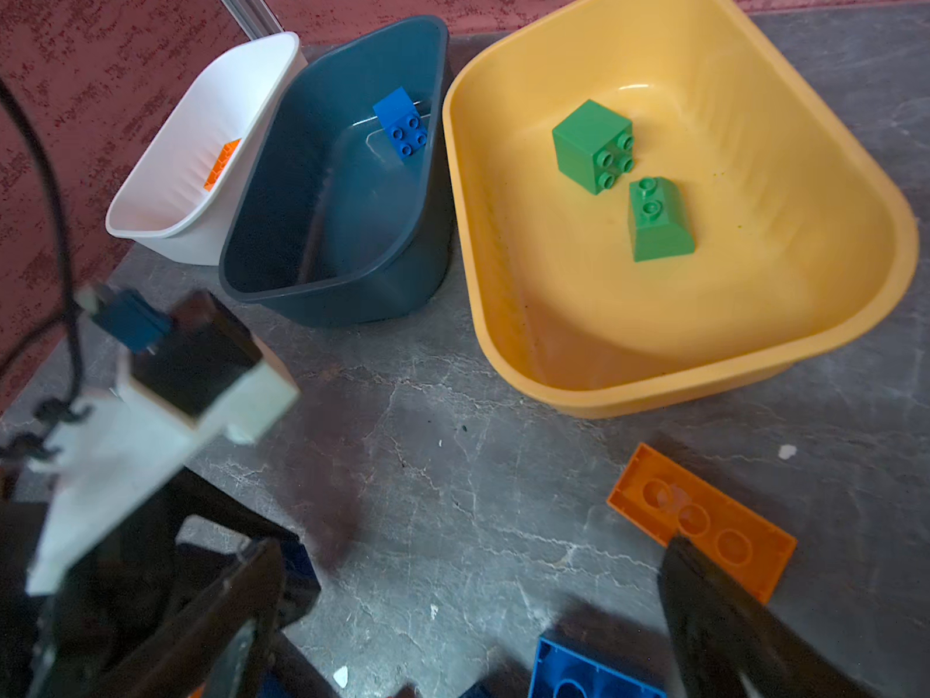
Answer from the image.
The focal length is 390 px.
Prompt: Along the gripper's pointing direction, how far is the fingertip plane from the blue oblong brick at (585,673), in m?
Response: 0.021 meters

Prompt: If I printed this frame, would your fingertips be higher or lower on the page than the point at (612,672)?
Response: higher

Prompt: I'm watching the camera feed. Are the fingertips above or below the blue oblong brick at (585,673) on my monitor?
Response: above

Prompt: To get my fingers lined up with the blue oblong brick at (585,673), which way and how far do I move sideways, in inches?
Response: 1.9 inches right

